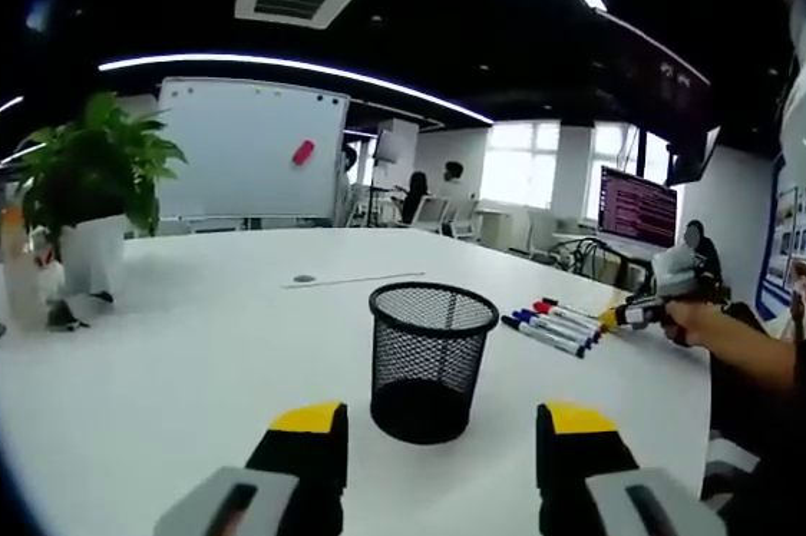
Q1. would the pen holder at (448, 313) be more than 4 cm across
(Y/N)
A1. Y

Q2. Not the pixel distance, the real one: how far is the pen holder at (448, 313) from the whiteboard at (240, 131)? Report lengths in centimeters.
A2. 130.4 cm

Q3. Out of the pen holder at (448, 313) and the whiteboard at (240, 131), which one is the farther away?
A3. the whiteboard

